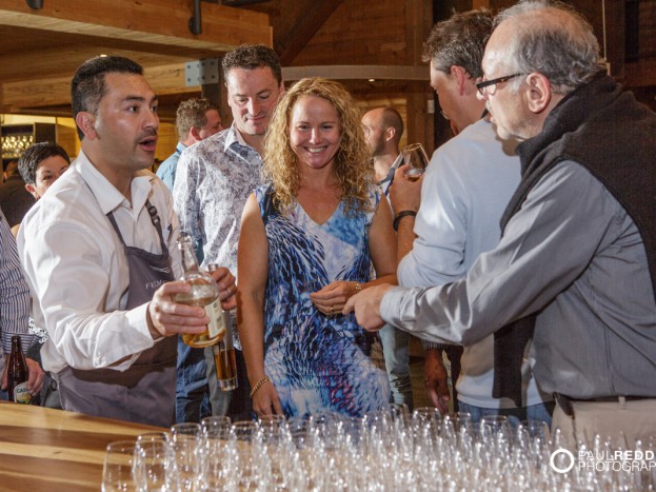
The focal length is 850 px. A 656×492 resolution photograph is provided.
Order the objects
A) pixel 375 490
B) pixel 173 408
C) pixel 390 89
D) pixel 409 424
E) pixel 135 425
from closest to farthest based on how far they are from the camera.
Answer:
pixel 375 490 → pixel 409 424 → pixel 135 425 → pixel 173 408 → pixel 390 89

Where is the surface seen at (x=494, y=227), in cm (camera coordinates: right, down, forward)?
(46, -5, 236)

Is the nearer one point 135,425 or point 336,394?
point 135,425

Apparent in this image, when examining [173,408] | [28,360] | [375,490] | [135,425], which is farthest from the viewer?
[28,360]

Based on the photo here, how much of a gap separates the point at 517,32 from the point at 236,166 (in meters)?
1.85

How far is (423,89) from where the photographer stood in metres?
9.01

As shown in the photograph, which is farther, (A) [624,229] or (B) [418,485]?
(A) [624,229]

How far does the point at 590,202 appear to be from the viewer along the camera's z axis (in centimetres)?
172

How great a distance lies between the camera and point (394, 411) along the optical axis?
1.83 meters

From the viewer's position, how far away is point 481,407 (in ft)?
7.96

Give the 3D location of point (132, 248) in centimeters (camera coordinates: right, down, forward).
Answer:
(-60, 1, 262)

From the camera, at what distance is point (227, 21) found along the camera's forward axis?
5022mm

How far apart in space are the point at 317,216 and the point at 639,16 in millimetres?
6438

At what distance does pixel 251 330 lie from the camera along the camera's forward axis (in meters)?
2.84

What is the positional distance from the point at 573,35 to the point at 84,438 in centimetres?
152

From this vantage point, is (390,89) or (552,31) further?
(390,89)

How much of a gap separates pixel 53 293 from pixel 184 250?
1.48 ft

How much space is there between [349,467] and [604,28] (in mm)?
7169

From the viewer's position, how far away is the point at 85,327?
2298 mm

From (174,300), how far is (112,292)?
0.50 meters

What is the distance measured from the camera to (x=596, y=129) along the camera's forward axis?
1.75 m

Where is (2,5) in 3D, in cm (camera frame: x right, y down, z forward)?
(-150, -110, 393)

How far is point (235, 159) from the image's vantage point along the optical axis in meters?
3.62
